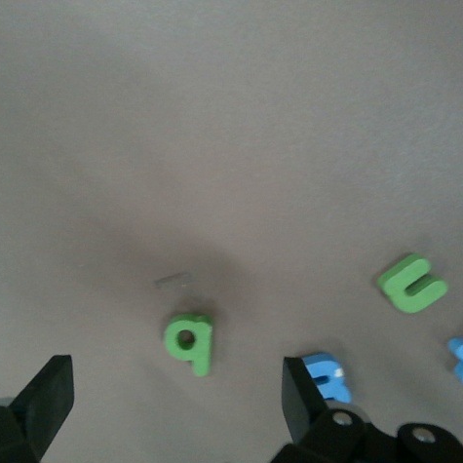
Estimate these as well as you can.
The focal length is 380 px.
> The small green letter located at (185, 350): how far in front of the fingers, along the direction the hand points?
3.5cm
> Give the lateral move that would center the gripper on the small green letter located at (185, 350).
0.2cm to the right
